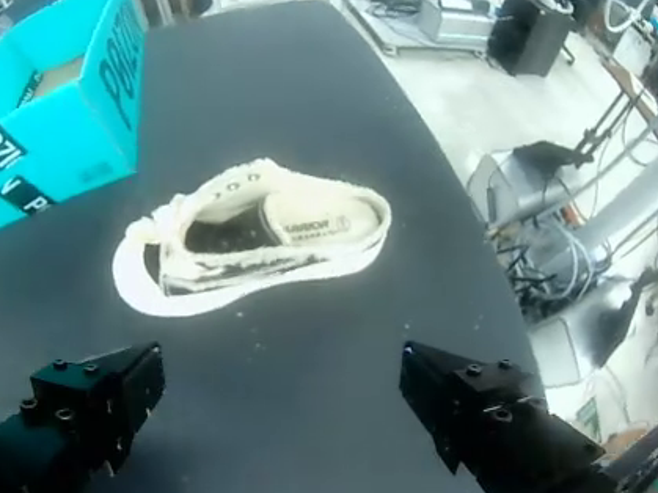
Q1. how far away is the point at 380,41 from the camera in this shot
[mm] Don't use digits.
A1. one thousand six hundred seven millimetres

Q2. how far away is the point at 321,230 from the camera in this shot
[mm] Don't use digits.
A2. three hundred six millimetres

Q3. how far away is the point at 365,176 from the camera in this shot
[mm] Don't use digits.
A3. three hundred seventy-two millimetres

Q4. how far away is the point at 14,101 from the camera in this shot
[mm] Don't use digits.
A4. three hundred fifty-three millimetres

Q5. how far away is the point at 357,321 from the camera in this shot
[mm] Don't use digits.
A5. three hundred four millimetres

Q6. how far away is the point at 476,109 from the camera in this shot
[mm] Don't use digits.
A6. one thousand five hundred nineteen millimetres

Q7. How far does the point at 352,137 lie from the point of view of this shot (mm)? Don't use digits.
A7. three hundred ninety-five millimetres

